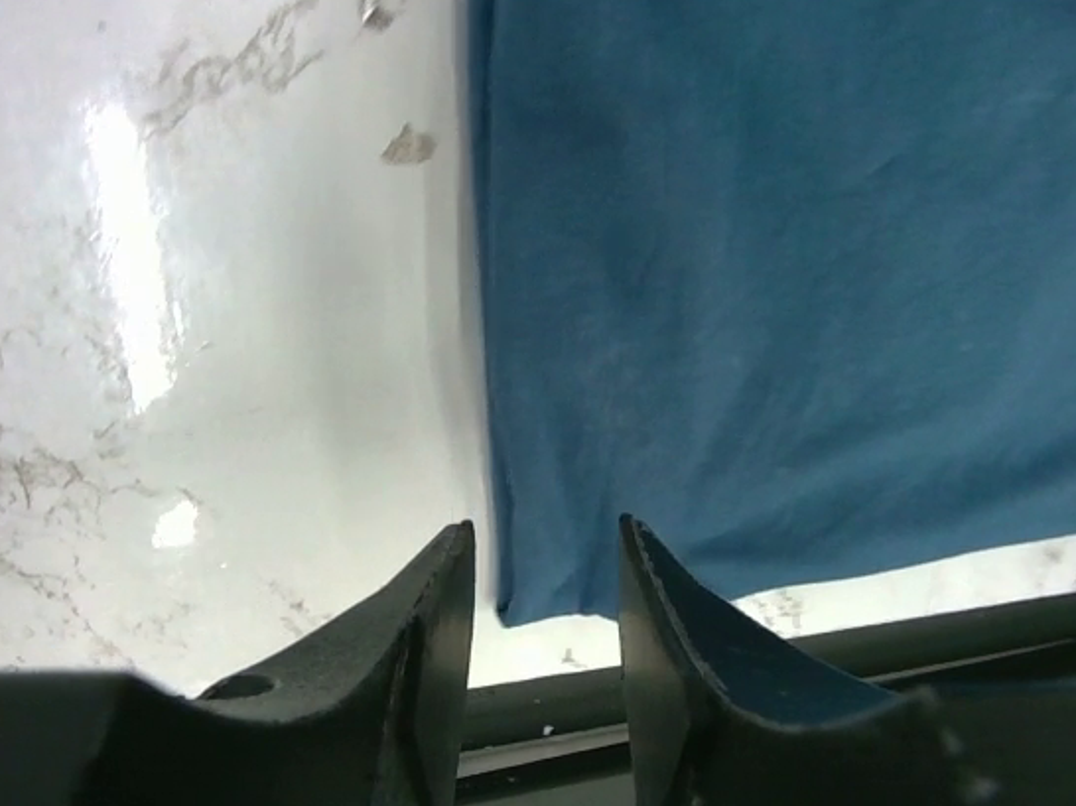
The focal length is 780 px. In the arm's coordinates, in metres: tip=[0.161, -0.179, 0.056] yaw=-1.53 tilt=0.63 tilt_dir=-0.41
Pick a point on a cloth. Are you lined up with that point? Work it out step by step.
Cloth: pixel (826, 227)
Where the gripper would land if lowered straight down: (491, 471)
Offset right in the picture ≈ 0.083 m
Offset up in the picture ≈ 0.056 m
Picture right, in the arm's axes = (cos(yaw), sin(yaw)) = (cos(-1.53), sin(-1.53)) = (0.041, -0.999)
Picture up, in the arm's axes = (-sin(yaw), cos(yaw)) = (0.999, 0.041)
Move = offset right × picture right + offset up × picture up = 0.083 × (0.041, -0.999) + 0.056 × (0.999, 0.041) = (0.059, -0.081) m
Target = tip + move = (0.161, -0.179) + (0.059, -0.081) = (0.220, -0.260) m
Length of the move = √(0.059² + (-0.081)²) = 0.100 m
Lined up (within 0.02 m)? 0.100 ≥ 0.02, so no
